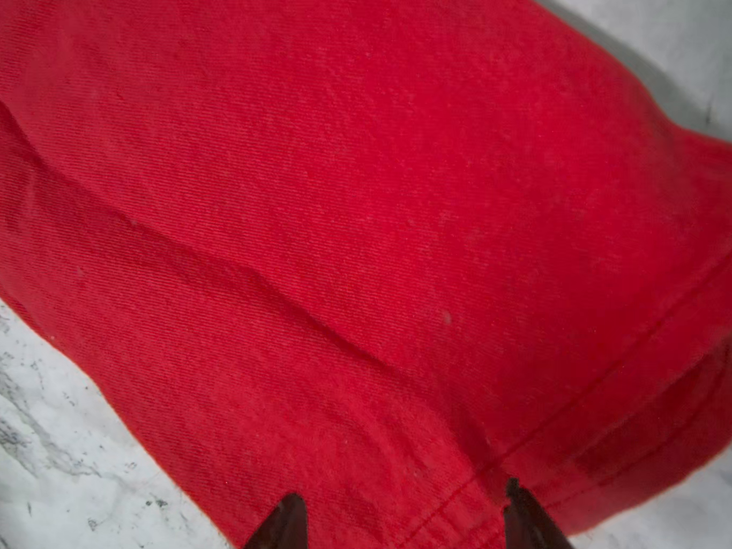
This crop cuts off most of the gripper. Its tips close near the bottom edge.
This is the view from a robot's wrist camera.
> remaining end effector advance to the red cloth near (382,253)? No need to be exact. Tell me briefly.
It's 0.07 metres.
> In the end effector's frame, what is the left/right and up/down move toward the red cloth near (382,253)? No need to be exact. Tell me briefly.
0.01 metres left and 0.05 metres up, then it's aligned.
